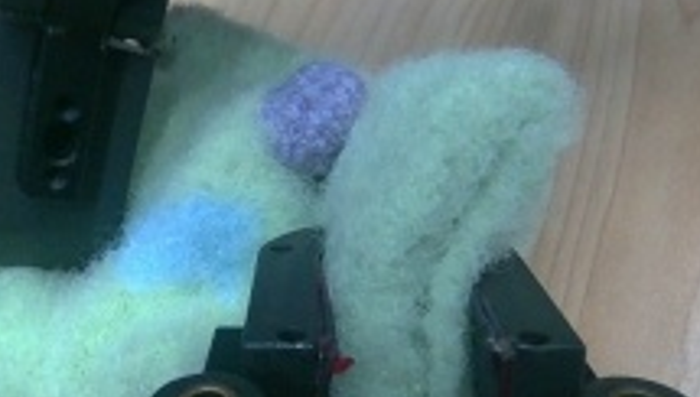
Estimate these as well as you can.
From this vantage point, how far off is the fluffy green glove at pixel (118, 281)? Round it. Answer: roughly 10 centimetres
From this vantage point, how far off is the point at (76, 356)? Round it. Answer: roughly 10 centimetres
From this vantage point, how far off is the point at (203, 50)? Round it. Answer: roughly 11 centimetres
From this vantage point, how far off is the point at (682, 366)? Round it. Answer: roughly 15 centimetres
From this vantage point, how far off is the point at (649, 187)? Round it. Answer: roughly 17 centimetres
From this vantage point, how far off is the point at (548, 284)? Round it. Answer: roughly 17 centimetres
